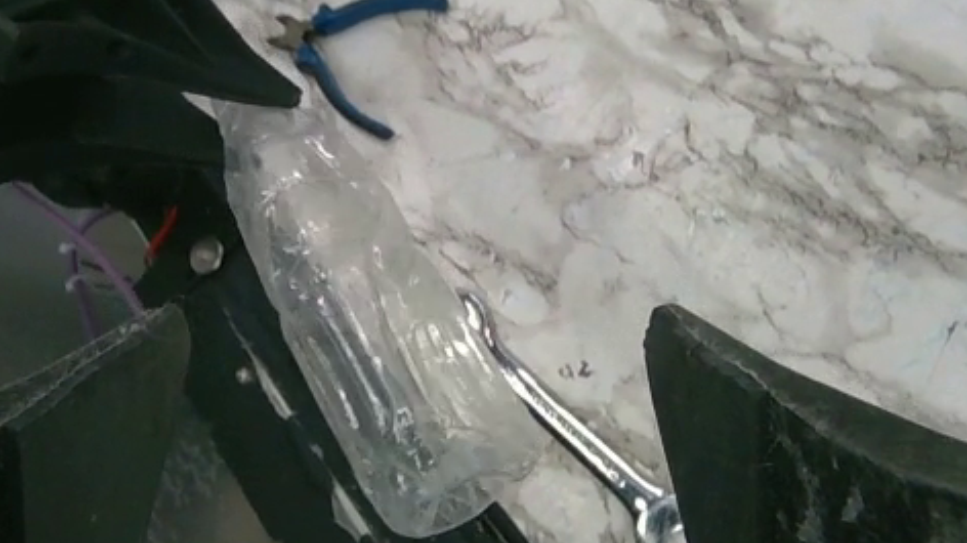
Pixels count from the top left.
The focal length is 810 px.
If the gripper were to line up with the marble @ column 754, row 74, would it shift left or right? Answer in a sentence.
The side of the gripper that the marble @ column 754, row 74 is on is the right.

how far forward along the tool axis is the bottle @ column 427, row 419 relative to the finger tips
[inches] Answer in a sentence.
The fingertips would draw level with the bottle @ column 427, row 419 after a forward move of 1.3 inches.

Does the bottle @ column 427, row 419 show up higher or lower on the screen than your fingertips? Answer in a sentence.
The bottle @ column 427, row 419 is lower in the picture.

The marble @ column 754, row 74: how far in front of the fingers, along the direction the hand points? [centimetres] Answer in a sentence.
In the gripper's forward direction, the gap from the tips to the marble @ column 754, row 74 measures 29.9 centimetres.

